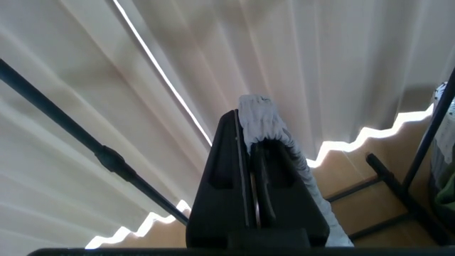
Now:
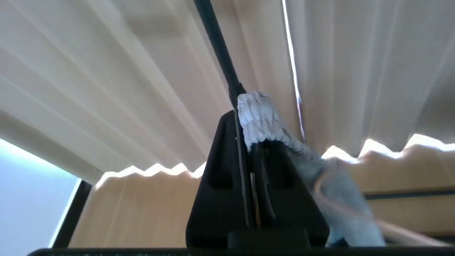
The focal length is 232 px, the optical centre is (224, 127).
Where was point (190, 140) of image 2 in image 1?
[123, 199]
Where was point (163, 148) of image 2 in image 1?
[95, 216]
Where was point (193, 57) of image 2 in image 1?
[92, 122]
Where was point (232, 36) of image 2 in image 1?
[125, 96]
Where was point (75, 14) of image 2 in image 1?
out of view
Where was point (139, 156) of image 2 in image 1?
[72, 231]
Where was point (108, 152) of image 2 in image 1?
[31, 237]
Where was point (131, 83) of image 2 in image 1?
[35, 159]
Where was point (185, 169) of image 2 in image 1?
[127, 231]
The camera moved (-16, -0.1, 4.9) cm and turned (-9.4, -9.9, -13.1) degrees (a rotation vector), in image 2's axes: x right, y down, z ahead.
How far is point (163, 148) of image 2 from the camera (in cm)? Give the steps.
Match in image 1: (95, 216)
Lens distortion: small
Without the rotation = (95, 216) rotated by (9.4, 9.9, 13.1) degrees = (136, 146)
Shift in x = 136 - 163 = -27 px
Pixels from centre = 136 - 224 = -88 px
Depth = (focal length * move right - pixels from centre * move ahead) / shift = (232 * (-16) - (-88) * 4.9) / (-27) = (-3712 - (-431.2)) / (-27) = -3280.8 / (-27) = 121.5 cm
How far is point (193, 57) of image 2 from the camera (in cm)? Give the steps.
Match in image 1: (92, 122)
Lens distortion: small
Without the rotation = (92, 122) rotated by (9.4, 9.9, 13.1) degrees = (146, 61)
Shift in x = 146 - 193 = -47 px
Pixels from centre = 146 - 224 = -78 px
Depth = (focal length * move right - pixels from centre * move ahead) / shift = (232 * (-16) - (-78) * 4.9) / (-47) = (-3712 - (-382.2)) / (-47) = -3329.8 / (-47) = 70.8 cm
